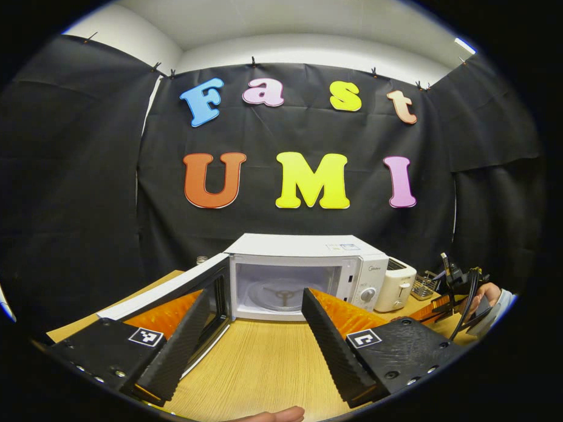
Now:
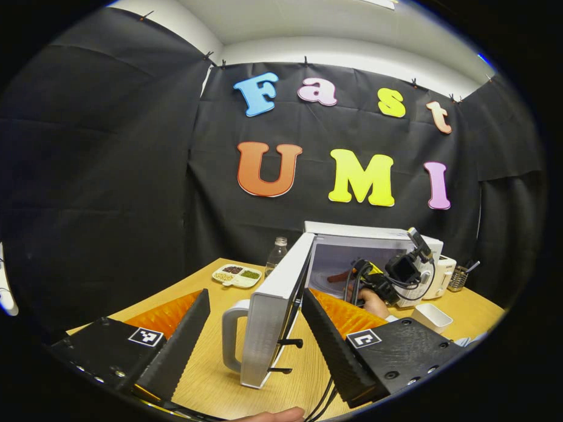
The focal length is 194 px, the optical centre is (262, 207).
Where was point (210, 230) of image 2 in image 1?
[166, 243]
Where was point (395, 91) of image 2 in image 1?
[350, 84]
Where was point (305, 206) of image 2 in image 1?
[252, 215]
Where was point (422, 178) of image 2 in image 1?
[381, 175]
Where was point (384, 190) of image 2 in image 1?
[337, 192]
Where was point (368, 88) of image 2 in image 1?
[319, 83]
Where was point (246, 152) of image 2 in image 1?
[191, 164]
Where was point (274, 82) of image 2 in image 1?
[219, 88]
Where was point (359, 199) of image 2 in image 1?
[309, 204]
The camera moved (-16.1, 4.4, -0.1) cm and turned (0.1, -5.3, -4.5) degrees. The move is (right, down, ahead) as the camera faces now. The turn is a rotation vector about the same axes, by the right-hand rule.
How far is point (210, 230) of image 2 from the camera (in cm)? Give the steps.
Match in image 1: (166, 243)
Lens distortion: too large to triangulate
Estimated depth: about 89.3 cm
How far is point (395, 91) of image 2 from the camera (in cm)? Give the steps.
Match in image 1: (350, 84)
Lens distortion: too large to triangulate
Estimated depth: about 77.1 cm
